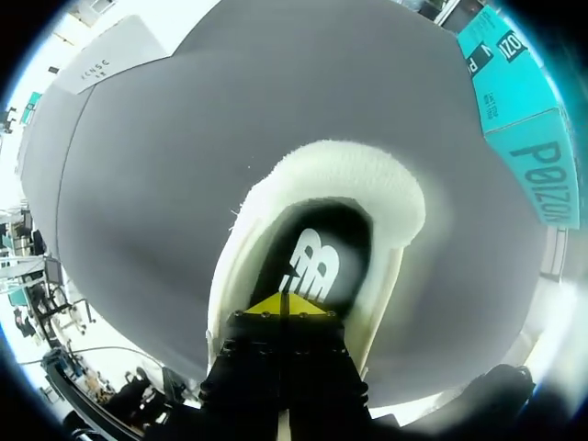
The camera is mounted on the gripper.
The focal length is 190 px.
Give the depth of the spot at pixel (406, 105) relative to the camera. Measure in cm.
14.5 cm or so.

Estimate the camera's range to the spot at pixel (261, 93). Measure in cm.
That's 15.1 cm.

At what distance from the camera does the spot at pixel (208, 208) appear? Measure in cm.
It's roughly 15.8 cm from the lens.

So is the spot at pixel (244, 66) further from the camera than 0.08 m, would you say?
yes

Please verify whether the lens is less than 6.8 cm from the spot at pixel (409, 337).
no

